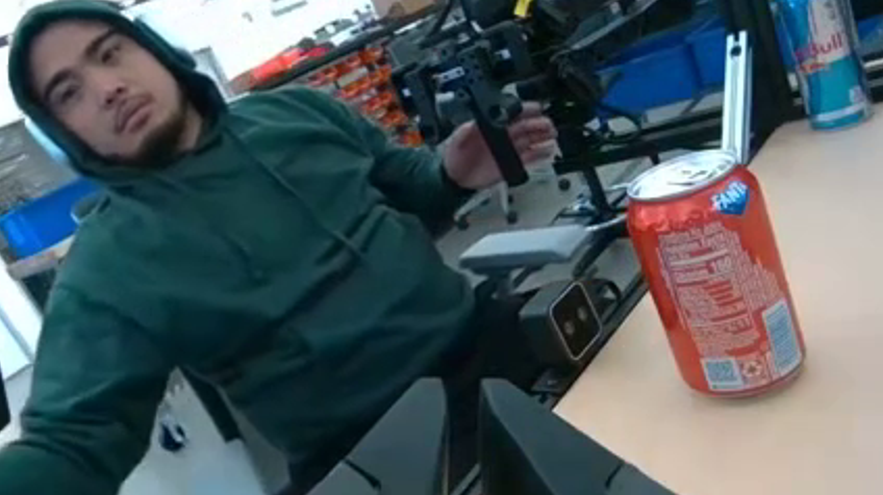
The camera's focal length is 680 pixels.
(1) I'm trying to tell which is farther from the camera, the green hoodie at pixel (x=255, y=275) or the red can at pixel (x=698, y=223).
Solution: the green hoodie
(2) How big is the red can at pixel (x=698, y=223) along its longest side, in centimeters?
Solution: about 12.0 centimeters
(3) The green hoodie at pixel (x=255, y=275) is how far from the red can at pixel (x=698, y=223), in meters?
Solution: about 0.429 meters
